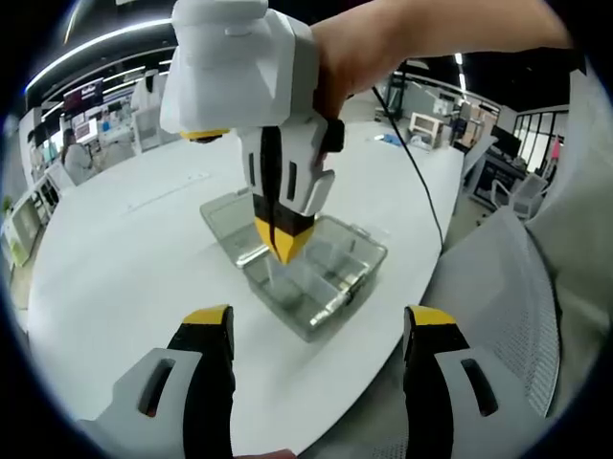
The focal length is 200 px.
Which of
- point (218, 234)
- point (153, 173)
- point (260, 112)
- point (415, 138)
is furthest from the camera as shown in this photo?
point (415, 138)

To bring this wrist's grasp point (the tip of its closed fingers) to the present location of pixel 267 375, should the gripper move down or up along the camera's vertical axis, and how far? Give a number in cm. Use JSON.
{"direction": "down", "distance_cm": 11.3}

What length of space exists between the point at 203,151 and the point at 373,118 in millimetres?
1425

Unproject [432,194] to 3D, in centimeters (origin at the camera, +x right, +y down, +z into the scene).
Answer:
(35.8, -8.3, 54.2)

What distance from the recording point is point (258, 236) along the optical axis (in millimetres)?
278

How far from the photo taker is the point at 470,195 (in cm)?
229.2

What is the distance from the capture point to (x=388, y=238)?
363 mm

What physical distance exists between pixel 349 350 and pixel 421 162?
85.7 centimetres

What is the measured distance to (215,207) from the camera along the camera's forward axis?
0.278m

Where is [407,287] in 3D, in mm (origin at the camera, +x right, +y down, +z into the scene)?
(141, 100, 276)

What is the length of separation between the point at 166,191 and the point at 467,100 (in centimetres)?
583.9

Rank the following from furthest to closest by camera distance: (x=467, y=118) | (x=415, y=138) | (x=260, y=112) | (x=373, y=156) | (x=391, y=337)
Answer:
(x=467, y=118) > (x=415, y=138) > (x=373, y=156) > (x=391, y=337) > (x=260, y=112)

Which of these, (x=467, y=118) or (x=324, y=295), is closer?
(x=324, y=295)

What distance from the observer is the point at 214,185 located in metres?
0.469

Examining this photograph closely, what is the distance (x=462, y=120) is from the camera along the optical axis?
3409mm

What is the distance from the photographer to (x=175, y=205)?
15.28 inches

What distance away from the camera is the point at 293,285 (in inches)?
10.43

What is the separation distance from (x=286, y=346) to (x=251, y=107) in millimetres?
227

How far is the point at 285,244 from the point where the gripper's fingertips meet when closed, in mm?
52

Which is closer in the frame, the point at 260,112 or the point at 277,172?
the point at 260,112

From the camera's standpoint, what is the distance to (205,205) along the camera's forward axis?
27.0cm

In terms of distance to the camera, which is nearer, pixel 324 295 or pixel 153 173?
pixel 324 295

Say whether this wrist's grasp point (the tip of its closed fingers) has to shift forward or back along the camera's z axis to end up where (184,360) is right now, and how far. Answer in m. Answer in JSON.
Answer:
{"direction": "back", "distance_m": 0.075}

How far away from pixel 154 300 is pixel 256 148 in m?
0.258

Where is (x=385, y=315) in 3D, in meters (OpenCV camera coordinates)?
(0.094, 0.123, 0.238)

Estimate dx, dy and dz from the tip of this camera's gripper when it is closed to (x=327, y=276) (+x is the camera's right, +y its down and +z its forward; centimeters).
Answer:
(2.0, 2.8, 15.7)
